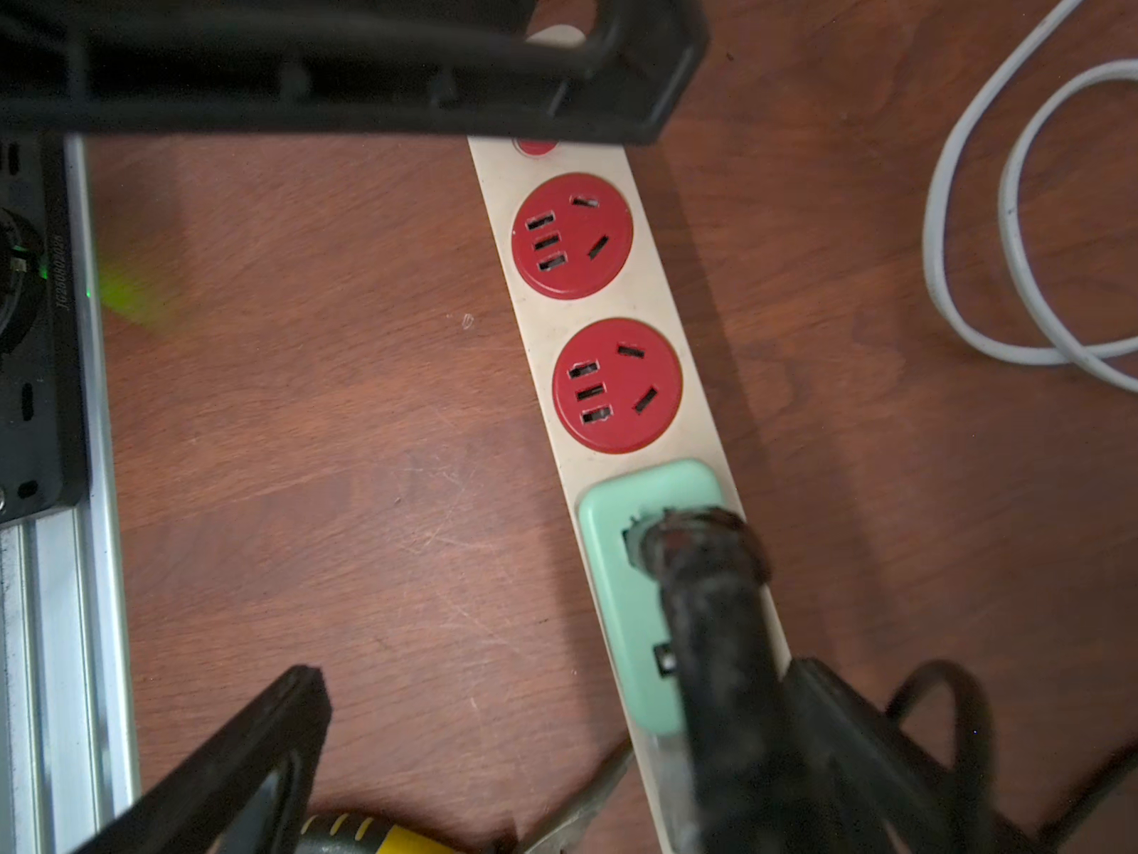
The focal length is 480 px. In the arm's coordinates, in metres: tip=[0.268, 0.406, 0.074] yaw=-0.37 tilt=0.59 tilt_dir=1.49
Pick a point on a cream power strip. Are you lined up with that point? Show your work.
Cream power strip: pixel (641, 311)
Going straight down, the gripper lands at: (594, 606)
Error right in the image ≈ 0.016 m
Error up in the image ≈ 0.080 m
Image right, in the arm's axes = (cos(yaw), sin(yaw)) = (cos(-0.37), sin(-0.37)) = (0.932, -0.362)
Image up, in the arm's axes = (-sin(yaw), cos(yaw)) = (0.362, 0.932)
Move = error right * image right + error up * image up = 0.016 * (0.932, -0.362) + 0.080 * (0.362, 0.932) = (0.044, 0.069) m
New position = tip + move = (0.268, 0.406) + (0.044, 0.069) = (0.312, 0.475) m
Length of the move = sqrt(0.044^2 + 0.069^2) = 0.082 m
Lined up (within 0.02 m)? 0.082 >= 0.02, so no
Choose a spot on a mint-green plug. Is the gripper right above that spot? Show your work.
Mint-green plug: pixel (623, 563)
Going straight down, the gripper lands at: (594, 606)
Error right in the image ≈ 0.012 m
Error up in the image ≈ 0.021 m
Image right, in the arm's axes = (cos(yaw), sin(yaw)) = (cos(-0.37), sin(-0.37)) = (0.932, -0.362)
Image up, in the arm's axes = (-sin(yaw), cos(yaw)) = (0.362, 0.932)
Move = error right * image right + error up * image up = 0.012 * (0.932, -0.362) + 0.021 * (0.362, 0.932) = (0.019, 0.015) m
New position = tip + move = (0.268, 0.406) + (0.019, 0.015) = (0.287, 0.421) m
Length of the move = sqrt(0.019^2 + 0.015^2) = 0.024 m
Lined up (within 0.02 m)? 0.024 >= 0.02, so no
